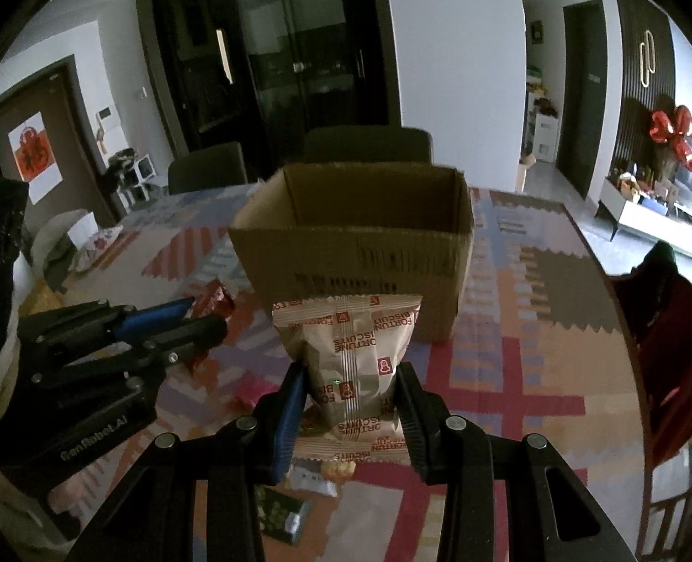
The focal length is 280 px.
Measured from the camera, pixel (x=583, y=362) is 25cm away.
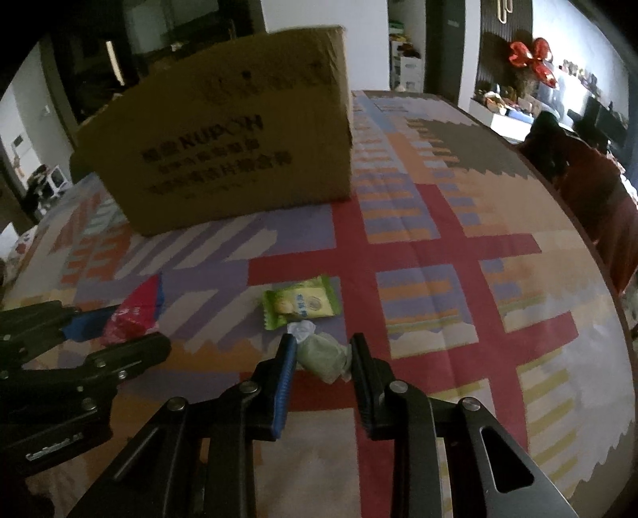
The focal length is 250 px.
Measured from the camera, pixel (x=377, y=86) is 103cm away.
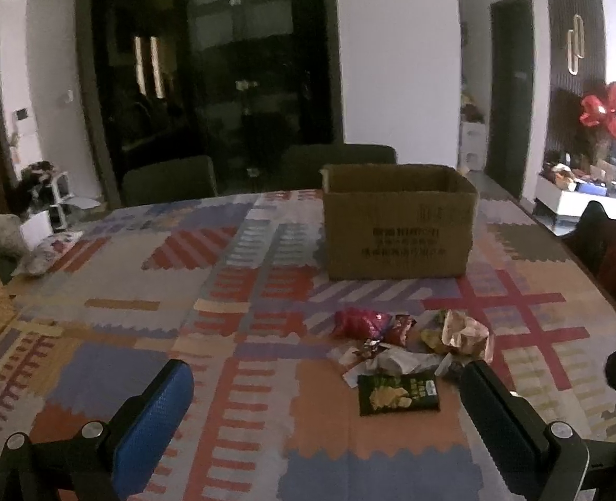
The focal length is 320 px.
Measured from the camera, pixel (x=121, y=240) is 76cm away.
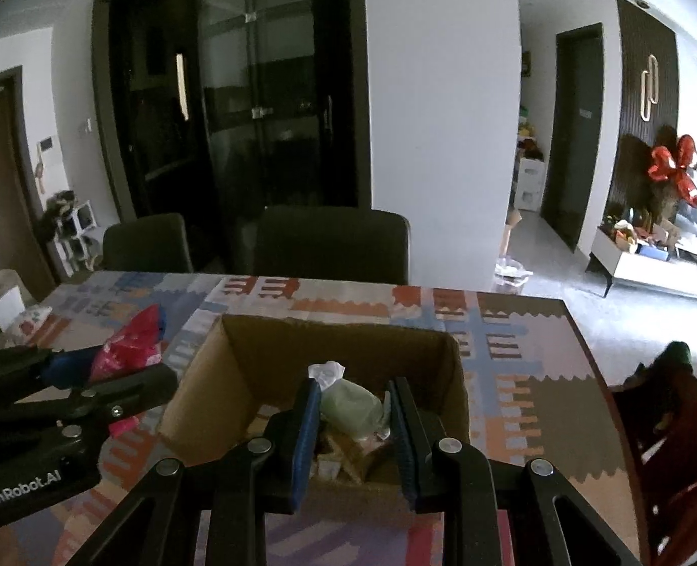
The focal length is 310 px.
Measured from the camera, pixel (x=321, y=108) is 121cm away.
